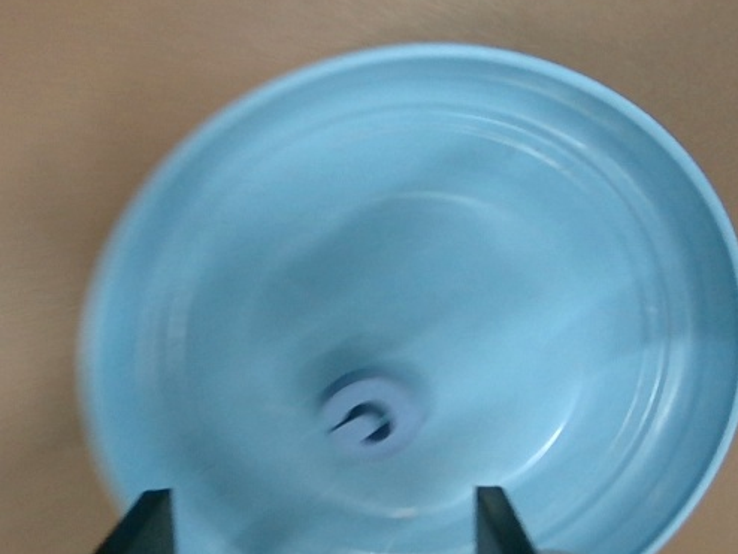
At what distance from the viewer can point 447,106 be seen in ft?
0.53

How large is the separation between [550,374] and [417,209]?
0.07 meters

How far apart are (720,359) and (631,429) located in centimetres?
3.5

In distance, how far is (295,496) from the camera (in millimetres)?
198

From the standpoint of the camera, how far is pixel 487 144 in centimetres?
16.8

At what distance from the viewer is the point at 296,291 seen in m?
0.18

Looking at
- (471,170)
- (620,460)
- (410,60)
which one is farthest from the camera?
(620,460)

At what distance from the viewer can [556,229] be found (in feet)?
0.58

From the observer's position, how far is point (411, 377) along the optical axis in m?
0.19

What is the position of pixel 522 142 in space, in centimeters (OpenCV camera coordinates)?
(4.4, -3.8, 16.7)

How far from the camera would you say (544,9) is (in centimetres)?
16.4

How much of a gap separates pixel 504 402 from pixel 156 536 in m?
0.11

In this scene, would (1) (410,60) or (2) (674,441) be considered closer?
(1) (410,60)

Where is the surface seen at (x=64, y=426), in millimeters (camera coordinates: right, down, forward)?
(-103, 51, 192)

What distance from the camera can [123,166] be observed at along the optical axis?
17.0cm

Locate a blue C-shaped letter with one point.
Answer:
[375,421]

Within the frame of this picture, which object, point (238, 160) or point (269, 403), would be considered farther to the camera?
point (269, 403)

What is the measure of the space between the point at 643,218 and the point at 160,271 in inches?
5.66
